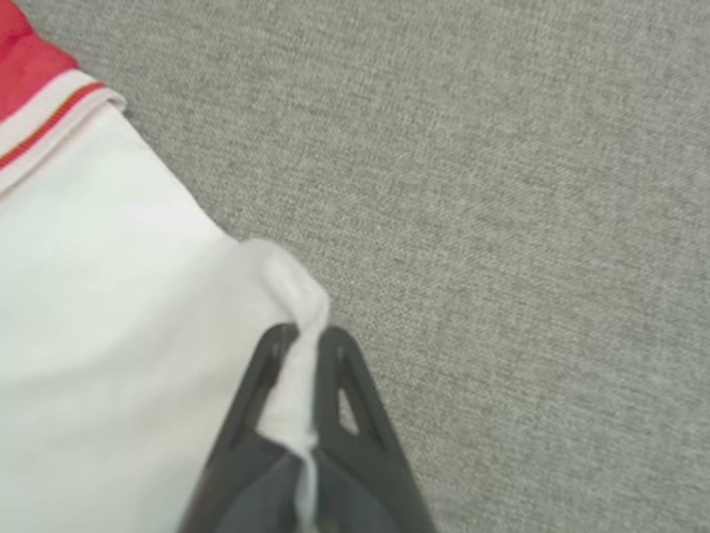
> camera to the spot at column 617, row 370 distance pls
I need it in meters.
0.156
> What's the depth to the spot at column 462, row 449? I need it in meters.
0.147
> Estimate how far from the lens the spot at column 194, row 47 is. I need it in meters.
0.170
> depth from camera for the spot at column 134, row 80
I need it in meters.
0.166
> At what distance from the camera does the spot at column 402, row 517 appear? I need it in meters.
0.070
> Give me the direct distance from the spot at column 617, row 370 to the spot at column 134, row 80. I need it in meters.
0.132
